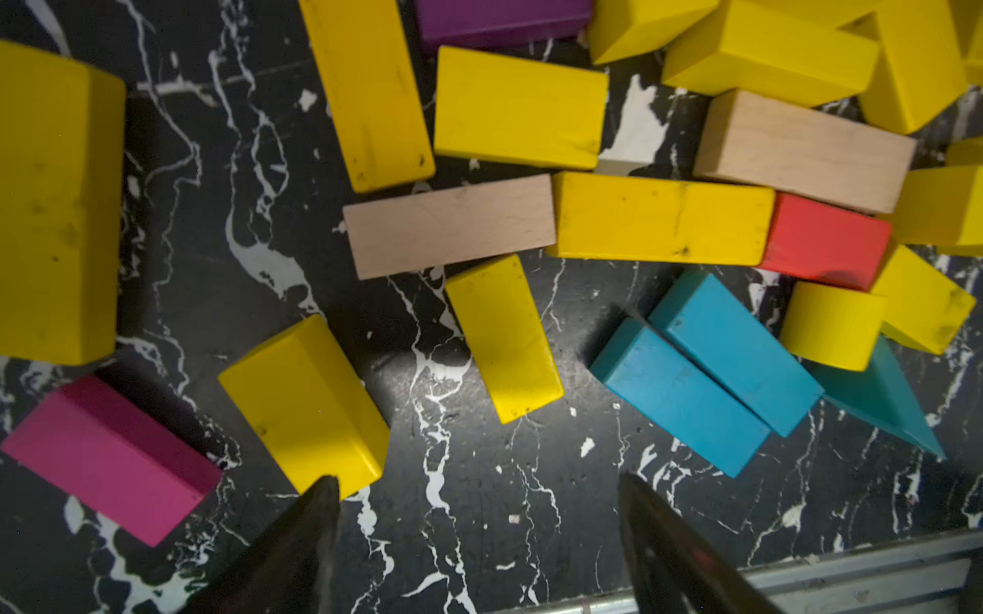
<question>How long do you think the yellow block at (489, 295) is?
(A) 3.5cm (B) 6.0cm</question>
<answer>B</answer>
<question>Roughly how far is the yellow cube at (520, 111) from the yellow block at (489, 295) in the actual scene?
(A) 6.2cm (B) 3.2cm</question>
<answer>A</answer>
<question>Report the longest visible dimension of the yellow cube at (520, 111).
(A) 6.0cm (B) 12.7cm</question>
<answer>A</answer>
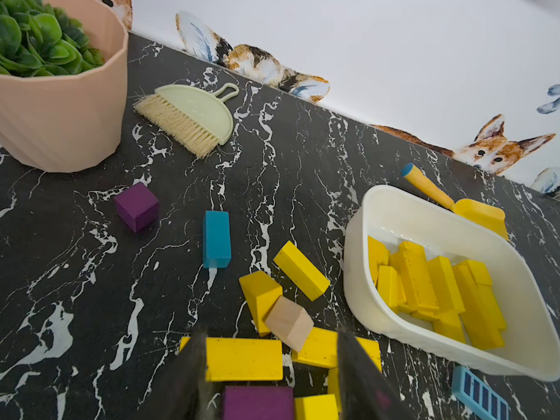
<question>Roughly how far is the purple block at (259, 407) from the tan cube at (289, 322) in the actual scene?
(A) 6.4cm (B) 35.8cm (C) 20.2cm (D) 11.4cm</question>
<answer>A</answer>
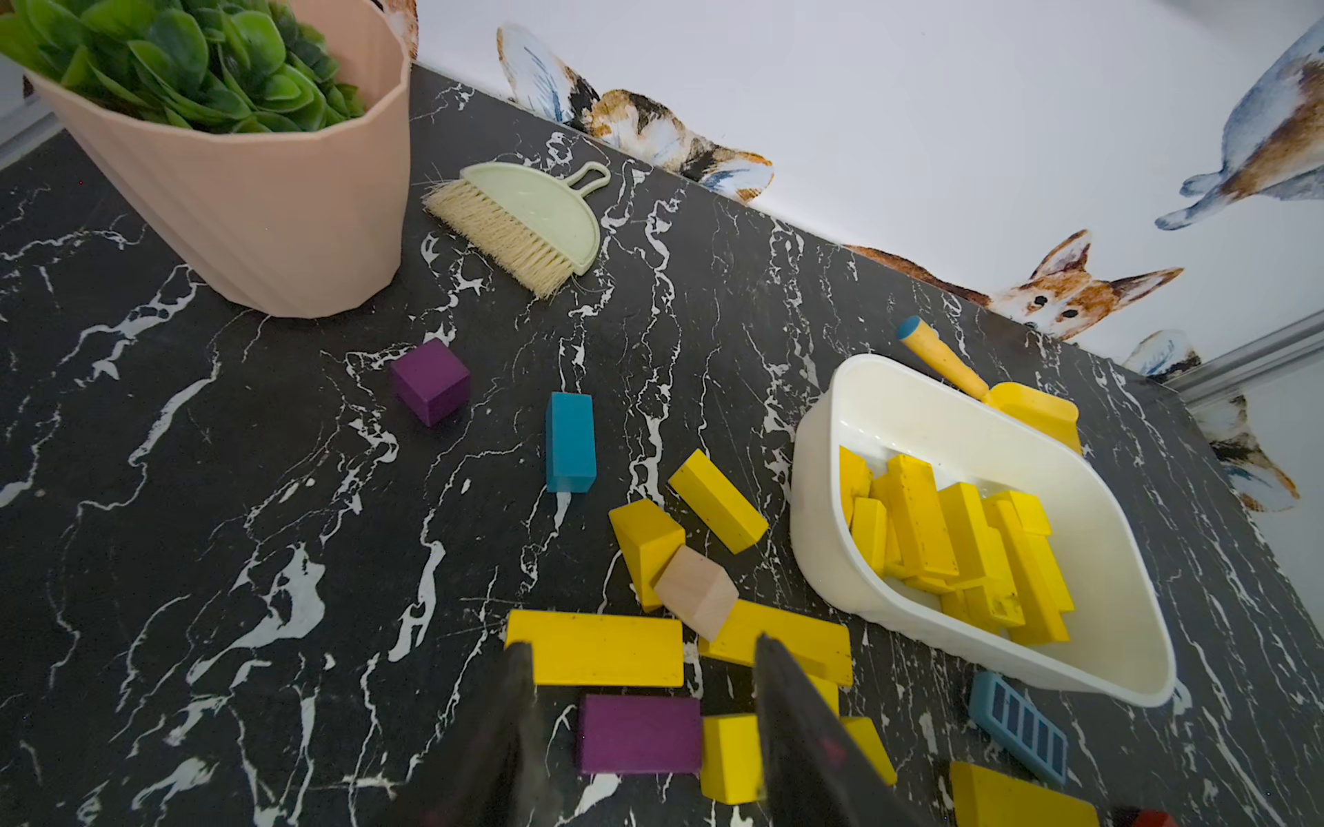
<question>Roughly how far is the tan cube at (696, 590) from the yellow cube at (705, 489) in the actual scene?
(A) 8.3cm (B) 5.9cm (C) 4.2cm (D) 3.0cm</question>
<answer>B</answer>
